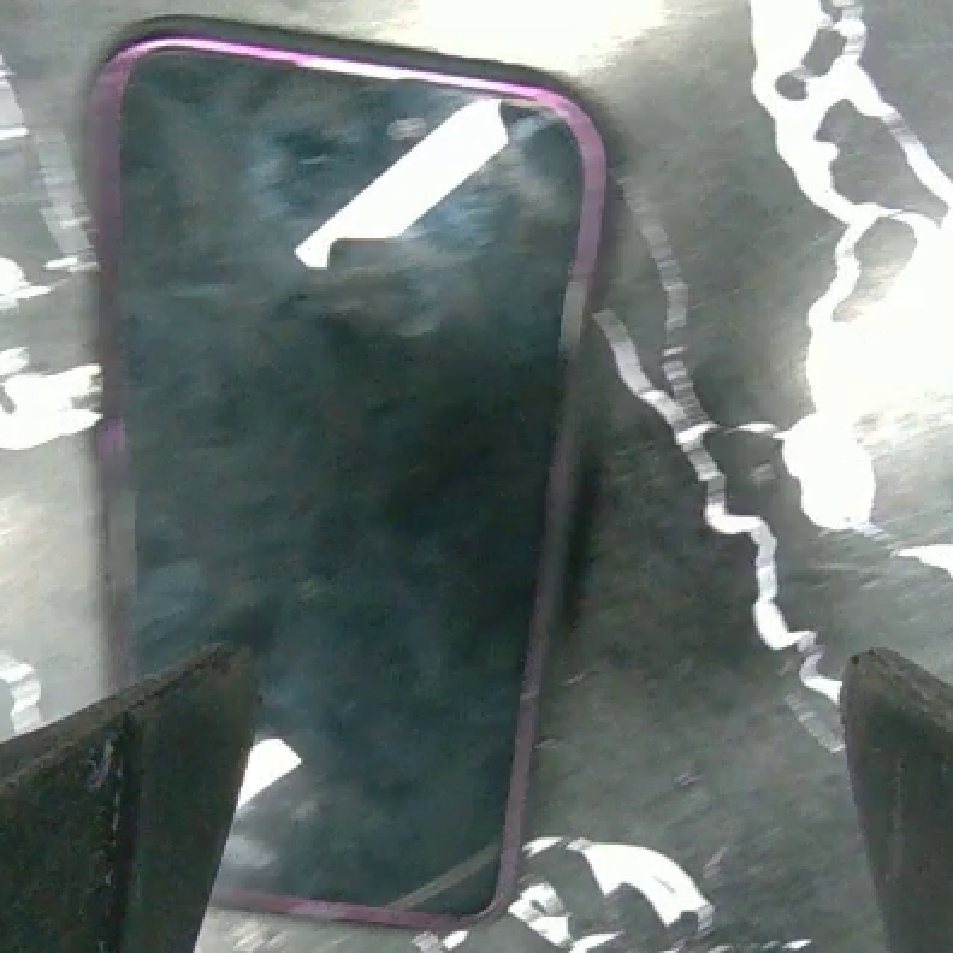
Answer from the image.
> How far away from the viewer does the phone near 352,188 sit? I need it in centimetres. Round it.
Approx. 16 cm.
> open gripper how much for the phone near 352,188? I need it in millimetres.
Approx. 81 mm.
